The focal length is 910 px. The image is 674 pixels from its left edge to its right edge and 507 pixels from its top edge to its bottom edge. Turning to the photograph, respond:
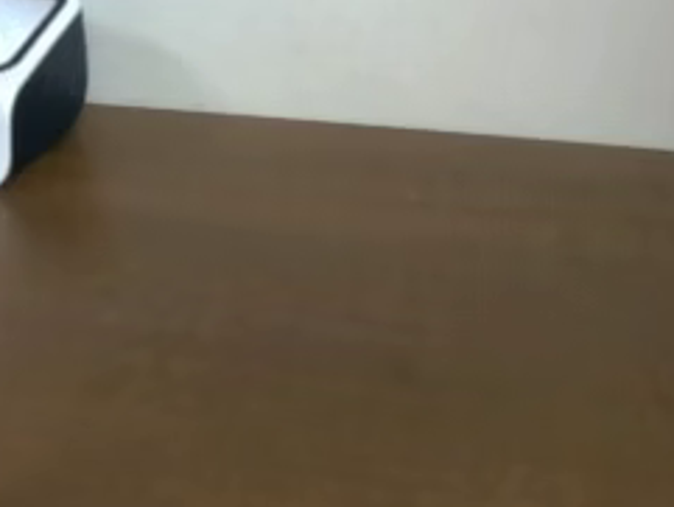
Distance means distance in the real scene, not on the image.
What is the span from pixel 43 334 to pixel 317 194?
0.637 feet

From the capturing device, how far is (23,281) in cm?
44.2

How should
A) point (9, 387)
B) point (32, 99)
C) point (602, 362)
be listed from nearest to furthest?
point (9, 387) → point (602, 362) → point (32, 99)

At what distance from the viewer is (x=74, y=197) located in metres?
0.517

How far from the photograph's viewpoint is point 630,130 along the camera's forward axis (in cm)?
62.3

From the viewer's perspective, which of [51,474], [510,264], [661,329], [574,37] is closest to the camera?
[51,474]

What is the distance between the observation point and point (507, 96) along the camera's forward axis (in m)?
0.618

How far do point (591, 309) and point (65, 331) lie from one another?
250 millimetres

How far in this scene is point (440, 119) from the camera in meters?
0.630

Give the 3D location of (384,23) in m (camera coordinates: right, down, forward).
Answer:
(0.030, -0.151, 0.598)

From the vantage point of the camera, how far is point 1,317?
41.3cm

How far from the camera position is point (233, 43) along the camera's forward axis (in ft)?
2.011

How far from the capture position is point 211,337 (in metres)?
0.410

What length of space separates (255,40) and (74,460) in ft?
1.163

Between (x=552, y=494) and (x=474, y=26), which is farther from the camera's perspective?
(x=474, y=26)

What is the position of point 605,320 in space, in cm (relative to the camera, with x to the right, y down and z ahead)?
(12.6, 3.1, 44.3)

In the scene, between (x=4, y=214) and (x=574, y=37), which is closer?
(x=4, y=214)

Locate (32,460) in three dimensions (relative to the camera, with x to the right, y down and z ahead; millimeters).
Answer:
(-115, 78, 337)

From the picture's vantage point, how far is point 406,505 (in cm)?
33.3

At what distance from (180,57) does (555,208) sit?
27.2cm

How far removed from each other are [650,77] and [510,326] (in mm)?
255

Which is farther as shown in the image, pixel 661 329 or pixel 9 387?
pixel 661 329

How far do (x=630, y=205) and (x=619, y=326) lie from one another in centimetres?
13.2
